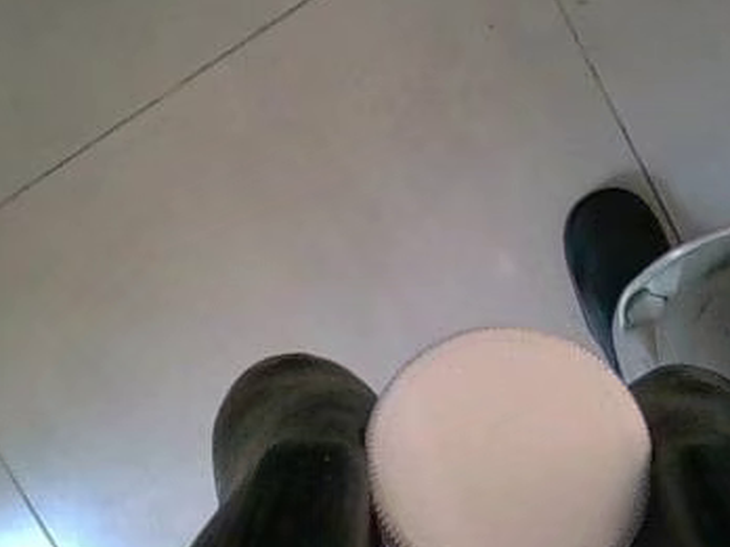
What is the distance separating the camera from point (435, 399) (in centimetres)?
8.4

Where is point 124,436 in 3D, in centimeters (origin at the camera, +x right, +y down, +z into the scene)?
(-19.2, 13.3, 69.3)

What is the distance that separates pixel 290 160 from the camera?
0.639 meters

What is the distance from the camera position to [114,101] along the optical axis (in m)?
0.665

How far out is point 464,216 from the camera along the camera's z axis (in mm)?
617

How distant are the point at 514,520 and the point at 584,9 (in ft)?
1.846

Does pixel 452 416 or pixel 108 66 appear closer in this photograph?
pixel 452 416

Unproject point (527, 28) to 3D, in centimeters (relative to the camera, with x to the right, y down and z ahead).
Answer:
(11.2, -16.7, 59.4)

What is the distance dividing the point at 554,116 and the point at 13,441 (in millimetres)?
507

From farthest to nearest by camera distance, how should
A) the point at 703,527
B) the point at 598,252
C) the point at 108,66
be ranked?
the point at 108,66
the point at 598,252
the point at 703,527

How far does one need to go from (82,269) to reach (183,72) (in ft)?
0.561

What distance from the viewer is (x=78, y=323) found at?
69.1cm

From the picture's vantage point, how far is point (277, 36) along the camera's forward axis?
63.4 centimetres

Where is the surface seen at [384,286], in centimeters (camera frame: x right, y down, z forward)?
(1.6, 1.0, 63.1)

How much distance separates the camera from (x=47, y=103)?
2.225 feet

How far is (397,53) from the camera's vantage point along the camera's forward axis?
0.616 metres

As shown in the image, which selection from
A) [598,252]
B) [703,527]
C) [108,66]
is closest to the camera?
[703,527]

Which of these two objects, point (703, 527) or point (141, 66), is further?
point (141, 66)

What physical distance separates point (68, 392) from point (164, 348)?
0.317 ft

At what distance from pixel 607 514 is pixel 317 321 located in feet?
1.881

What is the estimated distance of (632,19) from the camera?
57.7cm

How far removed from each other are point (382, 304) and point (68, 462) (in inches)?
11.80

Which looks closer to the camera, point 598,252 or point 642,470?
point 642,470
